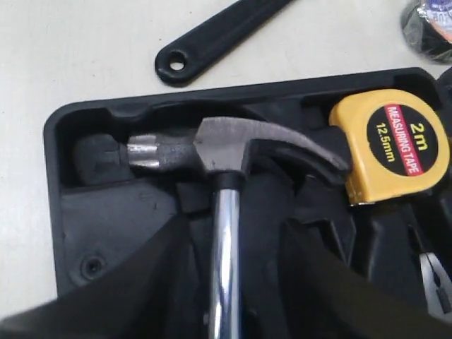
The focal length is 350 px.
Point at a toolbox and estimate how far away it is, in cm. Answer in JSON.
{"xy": [109, 207], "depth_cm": 14.8}
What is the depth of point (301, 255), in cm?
9.0
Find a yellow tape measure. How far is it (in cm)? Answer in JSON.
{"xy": [396, 133], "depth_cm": 18.4}
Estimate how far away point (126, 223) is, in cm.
14.8
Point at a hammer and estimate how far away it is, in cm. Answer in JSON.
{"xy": [220, 148], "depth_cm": 14.8}
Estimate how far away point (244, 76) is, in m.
0.213
